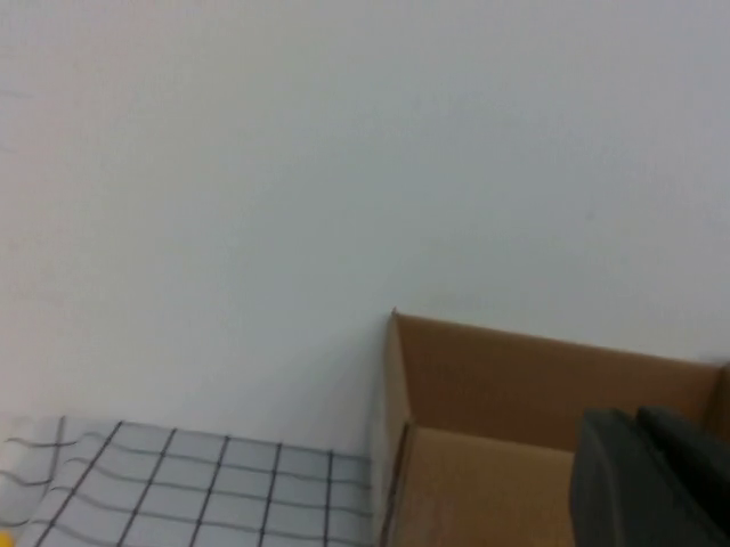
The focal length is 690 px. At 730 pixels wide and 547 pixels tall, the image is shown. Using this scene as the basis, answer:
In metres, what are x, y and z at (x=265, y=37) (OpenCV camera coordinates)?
(-0.076, -0.195, 0.548)

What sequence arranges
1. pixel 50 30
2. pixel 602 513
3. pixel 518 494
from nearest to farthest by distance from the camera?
pixel 602 513 → pixel 518 494 → pixel 50 30

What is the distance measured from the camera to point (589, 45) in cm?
55.4

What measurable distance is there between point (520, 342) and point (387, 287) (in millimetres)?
128

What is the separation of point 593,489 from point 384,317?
519 millimetres

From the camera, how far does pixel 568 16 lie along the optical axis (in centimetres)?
54.7

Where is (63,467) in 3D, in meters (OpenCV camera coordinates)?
(-0.242, 0.151, 0.565)

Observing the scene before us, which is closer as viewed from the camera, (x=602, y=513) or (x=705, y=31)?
(x=602, y=513)

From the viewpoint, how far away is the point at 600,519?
10.0cm

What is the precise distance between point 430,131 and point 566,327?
218 mm

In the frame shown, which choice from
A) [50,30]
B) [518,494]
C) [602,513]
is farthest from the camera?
[50,30]

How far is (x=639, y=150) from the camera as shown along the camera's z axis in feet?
1.906

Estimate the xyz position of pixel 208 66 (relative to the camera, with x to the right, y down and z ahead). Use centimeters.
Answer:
(-12.2, -17.3, 55.6)

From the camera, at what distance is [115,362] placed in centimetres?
63.2

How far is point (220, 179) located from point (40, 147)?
14.8 centimetres

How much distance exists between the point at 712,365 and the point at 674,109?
236 millimetres

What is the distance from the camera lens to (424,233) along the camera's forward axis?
60.0 cm

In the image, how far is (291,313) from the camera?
62.1 centimetres

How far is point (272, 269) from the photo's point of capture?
0.608 meters

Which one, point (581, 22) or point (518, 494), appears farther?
point (581, 22)

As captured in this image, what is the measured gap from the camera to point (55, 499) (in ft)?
1.728

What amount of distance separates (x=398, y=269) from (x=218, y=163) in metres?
0.179
